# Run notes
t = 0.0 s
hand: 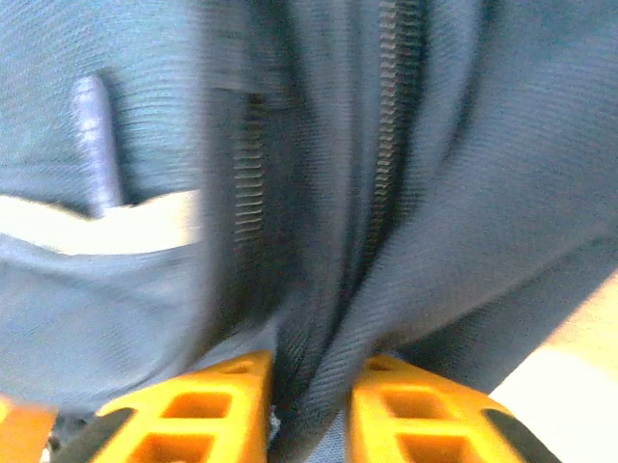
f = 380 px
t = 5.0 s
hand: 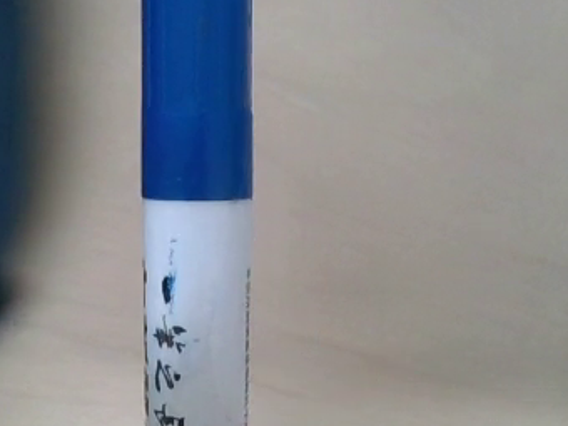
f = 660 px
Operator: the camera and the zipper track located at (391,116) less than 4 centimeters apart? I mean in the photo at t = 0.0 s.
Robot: no
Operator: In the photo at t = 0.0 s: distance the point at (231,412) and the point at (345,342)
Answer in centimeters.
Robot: I'd say 2.4 centimeters.
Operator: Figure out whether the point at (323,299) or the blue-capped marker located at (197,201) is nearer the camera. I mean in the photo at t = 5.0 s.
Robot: The blue-capped marker located at (197,201) is nearer.
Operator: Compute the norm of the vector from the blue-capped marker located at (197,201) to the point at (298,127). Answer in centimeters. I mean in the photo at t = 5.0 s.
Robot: My estimate is 9.6 centimeters.
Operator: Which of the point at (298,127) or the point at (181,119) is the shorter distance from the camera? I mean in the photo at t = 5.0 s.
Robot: It's the point at (181,119).
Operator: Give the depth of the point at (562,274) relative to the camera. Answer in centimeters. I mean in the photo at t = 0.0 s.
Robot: 8.7 centimeters from the camera.
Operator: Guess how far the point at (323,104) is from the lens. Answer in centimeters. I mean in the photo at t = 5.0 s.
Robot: I'd estimate 16.4 centimeters.
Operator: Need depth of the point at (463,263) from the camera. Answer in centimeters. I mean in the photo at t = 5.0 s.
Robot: Somewhere near 15.6 centimeters.
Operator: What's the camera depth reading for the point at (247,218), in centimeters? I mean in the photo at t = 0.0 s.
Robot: The depth is 7.9 centimeters.
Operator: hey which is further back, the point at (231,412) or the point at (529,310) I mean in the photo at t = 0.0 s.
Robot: Farther: the point at (529,310)
